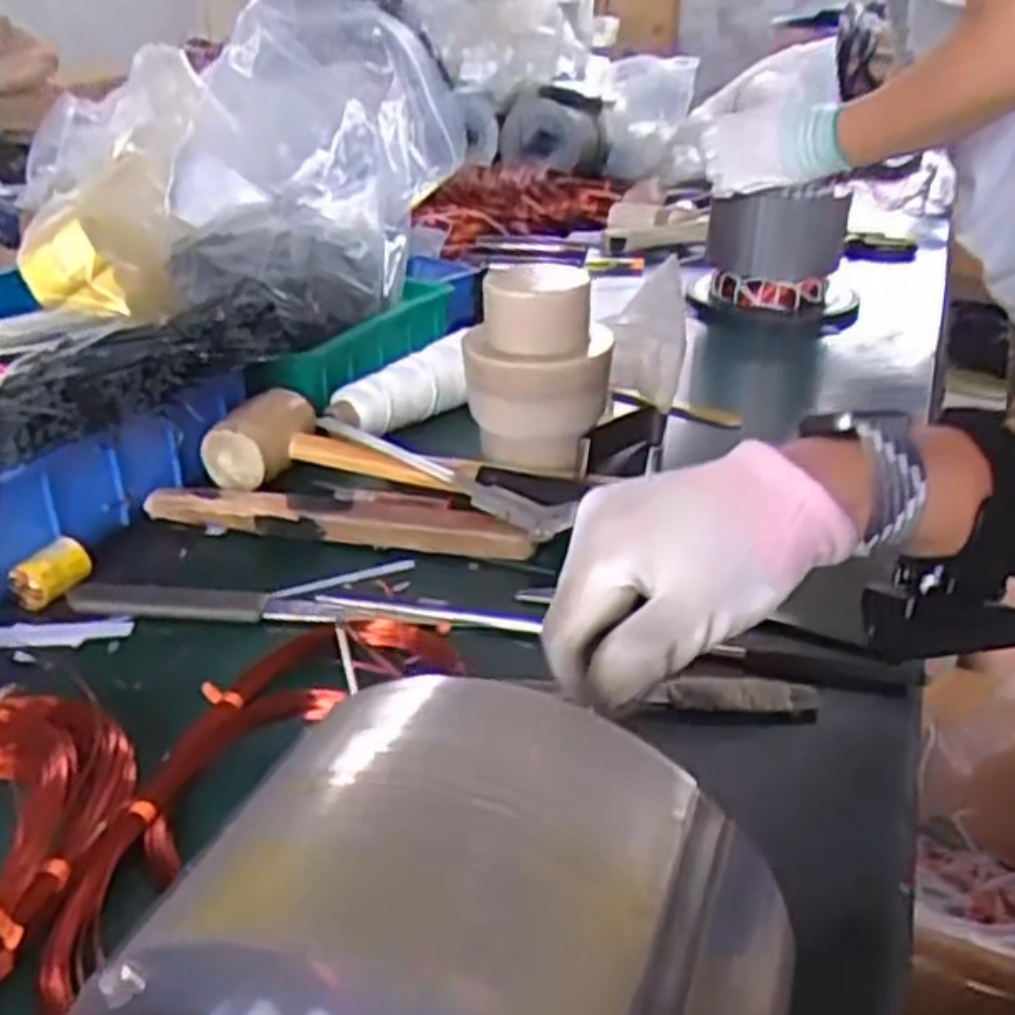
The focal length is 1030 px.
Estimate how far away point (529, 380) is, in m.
0.733
